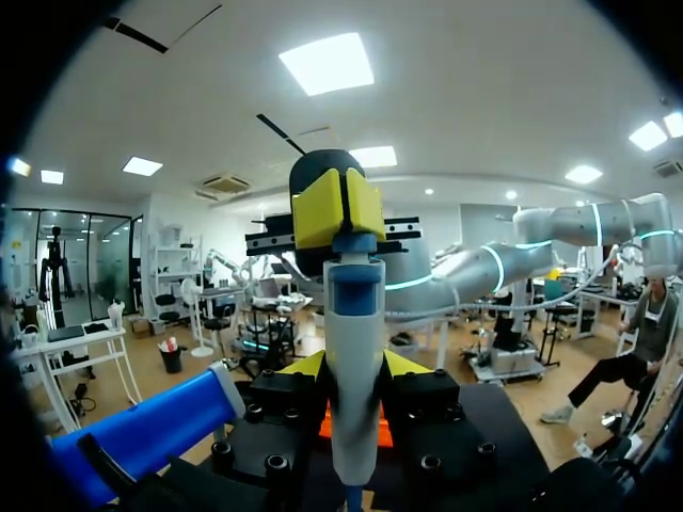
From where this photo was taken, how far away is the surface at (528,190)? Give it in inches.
127.2 inches
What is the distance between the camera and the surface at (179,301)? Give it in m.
3.399 meters
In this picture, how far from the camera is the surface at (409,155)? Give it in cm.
285.9 centimeters
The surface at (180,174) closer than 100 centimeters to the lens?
no
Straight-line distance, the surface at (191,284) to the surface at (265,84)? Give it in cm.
238.9 centimeters
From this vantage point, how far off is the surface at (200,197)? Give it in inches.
158.4 inches
